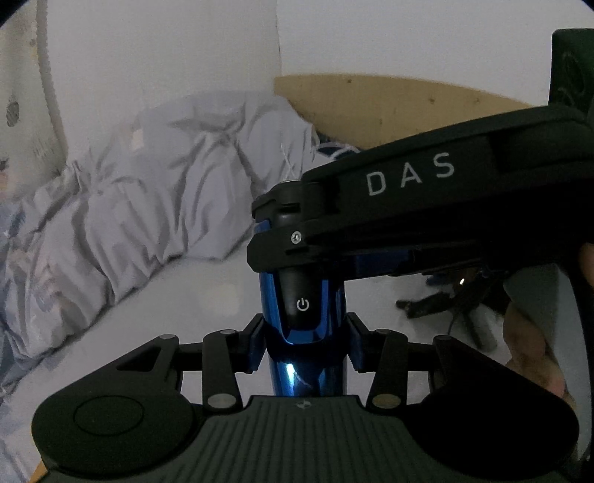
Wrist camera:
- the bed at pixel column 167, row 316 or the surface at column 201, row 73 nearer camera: the bed at pixel column 167, row 316
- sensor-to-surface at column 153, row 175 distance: 0.65 m
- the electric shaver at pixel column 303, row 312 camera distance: 0.12 m
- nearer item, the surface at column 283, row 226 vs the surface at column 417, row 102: the surface at column 283, row 226
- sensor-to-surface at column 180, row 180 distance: 0.68 m
